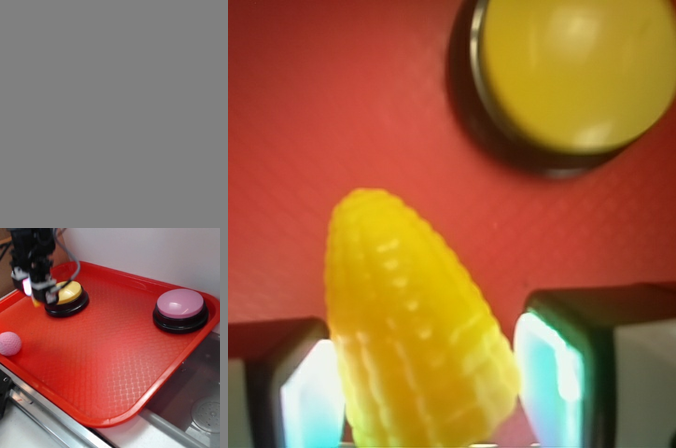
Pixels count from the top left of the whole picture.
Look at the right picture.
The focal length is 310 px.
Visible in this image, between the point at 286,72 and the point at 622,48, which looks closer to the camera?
the point at 622,48

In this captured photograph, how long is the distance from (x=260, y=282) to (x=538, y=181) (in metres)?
0.139

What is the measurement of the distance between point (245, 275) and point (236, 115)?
0.246 ft

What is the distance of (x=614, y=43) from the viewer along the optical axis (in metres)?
0.098

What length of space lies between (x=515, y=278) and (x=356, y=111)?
4.12 inches

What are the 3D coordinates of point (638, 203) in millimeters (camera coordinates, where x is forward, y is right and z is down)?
(145, 87, -10)

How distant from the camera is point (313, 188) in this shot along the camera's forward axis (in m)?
0.135

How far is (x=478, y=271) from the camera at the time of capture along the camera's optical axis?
14.6 cm

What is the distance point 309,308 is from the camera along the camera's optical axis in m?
0.144

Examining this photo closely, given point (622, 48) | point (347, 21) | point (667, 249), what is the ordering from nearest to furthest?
point (622, 48)
point (347, 21)
point (667, 249)

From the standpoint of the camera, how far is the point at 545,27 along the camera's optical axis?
9.7 cm

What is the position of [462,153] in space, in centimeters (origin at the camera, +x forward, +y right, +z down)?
(13.7, 0.5, -3.1)

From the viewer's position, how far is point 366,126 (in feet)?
0.435

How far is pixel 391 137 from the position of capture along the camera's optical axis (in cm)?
13.4

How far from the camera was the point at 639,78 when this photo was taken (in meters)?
0.100

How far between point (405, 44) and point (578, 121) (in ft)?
0.256

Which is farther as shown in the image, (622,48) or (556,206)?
(556,206)

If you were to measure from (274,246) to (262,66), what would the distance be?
0.266ft

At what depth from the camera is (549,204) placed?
143 mm

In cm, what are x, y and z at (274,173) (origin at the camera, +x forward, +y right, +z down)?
(13.3, -8.1, -2.3)

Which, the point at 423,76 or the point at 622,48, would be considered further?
the point at 423,76

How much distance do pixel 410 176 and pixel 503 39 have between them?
0.213ft

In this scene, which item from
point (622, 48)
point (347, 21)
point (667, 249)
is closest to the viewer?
point (622, 48)
